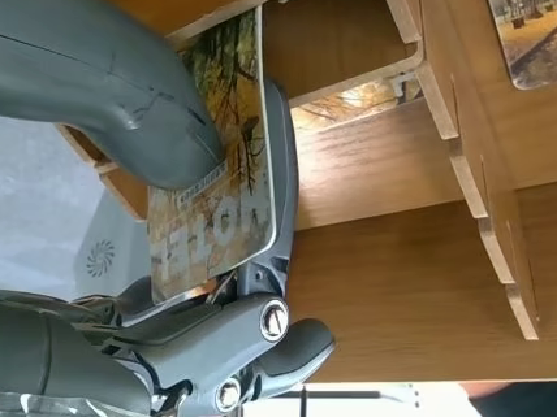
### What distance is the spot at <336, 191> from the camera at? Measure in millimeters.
around 222 millimeters

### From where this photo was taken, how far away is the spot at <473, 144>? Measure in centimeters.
around 14.9 centimeters

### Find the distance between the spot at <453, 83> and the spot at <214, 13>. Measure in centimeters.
around 6.2 centimeters

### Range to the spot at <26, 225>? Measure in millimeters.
around 2700 millimeters

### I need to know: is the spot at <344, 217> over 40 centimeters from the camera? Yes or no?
no

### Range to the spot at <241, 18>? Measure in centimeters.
around 12.9 centimeters

